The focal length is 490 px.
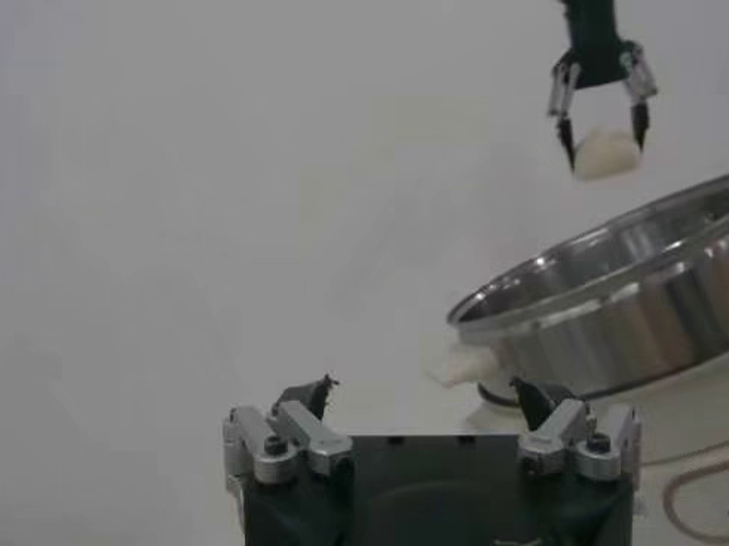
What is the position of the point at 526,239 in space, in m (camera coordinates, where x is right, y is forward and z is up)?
(0.248, 0.737, 0.051)

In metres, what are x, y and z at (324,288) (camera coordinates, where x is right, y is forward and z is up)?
(-0.054, 0.680, -0.022)

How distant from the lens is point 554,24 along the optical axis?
0.772 m

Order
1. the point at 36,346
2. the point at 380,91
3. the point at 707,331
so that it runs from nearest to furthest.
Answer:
the point at 707,331, the point at 36,346, the point at 380,91

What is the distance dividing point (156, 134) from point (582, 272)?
55.1 centimetres

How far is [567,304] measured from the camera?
0.307 metres

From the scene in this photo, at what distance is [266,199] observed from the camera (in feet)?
2.208

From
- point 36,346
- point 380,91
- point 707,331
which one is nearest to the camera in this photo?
point 707,331

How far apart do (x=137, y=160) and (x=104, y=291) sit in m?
0.171

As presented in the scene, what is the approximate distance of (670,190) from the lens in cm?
78.5

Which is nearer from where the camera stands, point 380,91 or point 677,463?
point 677,463

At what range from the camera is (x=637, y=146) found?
516mm

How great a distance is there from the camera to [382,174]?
70.5cm

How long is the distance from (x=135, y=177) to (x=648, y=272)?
0.601m

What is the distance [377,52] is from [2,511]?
30.04 inches

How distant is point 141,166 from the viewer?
2.127ft

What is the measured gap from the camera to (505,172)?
0.739 meters

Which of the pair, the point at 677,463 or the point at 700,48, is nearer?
the point at 677,463

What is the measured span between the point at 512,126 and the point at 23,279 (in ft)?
2.294

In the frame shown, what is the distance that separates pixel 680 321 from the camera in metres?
0.280

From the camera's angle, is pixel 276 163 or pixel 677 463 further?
pixel 276 163

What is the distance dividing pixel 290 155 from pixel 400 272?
0.729 ft

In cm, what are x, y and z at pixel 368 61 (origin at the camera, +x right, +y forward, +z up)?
(0.7, 71.2, 30.5)
